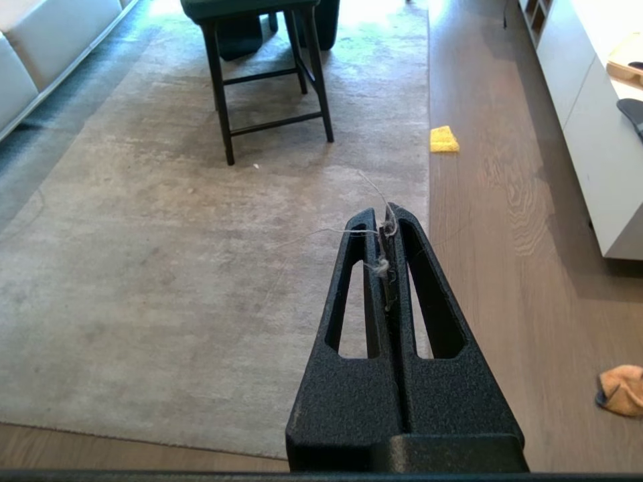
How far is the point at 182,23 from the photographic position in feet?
8.197

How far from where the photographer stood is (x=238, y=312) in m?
1.261

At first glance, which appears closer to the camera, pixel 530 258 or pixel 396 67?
pixel 530 258

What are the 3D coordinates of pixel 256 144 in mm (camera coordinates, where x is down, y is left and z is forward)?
(-385, 258, 1754)

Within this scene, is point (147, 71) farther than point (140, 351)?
Yes

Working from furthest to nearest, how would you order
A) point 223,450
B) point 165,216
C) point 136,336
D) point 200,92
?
point 200,92, point 165,216, point 136,336, point 223,450

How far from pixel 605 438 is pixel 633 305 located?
0.418m

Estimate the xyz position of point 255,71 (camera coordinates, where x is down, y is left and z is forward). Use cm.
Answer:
(-81.4, 31.6, 210.3)

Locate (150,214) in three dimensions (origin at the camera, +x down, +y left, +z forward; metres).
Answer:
(-0.090, 0.597, 1.539)

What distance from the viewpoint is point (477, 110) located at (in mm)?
1827

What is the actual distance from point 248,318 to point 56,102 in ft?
5.074

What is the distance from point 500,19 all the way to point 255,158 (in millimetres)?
1679

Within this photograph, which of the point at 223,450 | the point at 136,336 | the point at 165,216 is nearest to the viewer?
the point at 223,450

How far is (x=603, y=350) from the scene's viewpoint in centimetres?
110.5

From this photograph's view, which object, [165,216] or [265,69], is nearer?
[165,216]

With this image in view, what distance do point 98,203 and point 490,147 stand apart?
1.487m

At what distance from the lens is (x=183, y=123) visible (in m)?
1.879

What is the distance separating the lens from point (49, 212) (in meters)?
1.581

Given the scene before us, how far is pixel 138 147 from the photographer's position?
178.8 centimetres

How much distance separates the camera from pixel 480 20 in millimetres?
2346

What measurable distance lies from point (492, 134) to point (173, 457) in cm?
156.2

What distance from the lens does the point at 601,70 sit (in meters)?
1.256

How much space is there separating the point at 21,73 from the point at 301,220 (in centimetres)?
125.1
